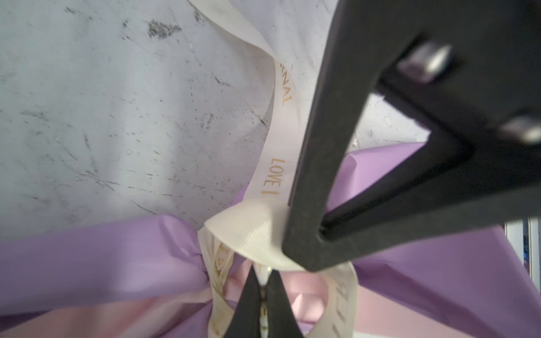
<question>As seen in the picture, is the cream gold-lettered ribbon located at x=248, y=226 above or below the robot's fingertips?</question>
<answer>The cream gold-lettered ribbon located at x=248, y=226 appears above the robot's fingertips in the picture.</answer>
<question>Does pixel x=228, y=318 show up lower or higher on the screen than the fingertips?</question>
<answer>In the photo, pixel x=228, y=318 appears lower than the fingertips.</answer>
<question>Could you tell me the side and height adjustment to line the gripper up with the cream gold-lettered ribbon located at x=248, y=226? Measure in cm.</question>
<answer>The horizontal and vertical correction to target the cream gold-lettered ribbon located at x=248, y=226 is 0.6 centimeters to the left and 3.6 centimeters up.</answer>
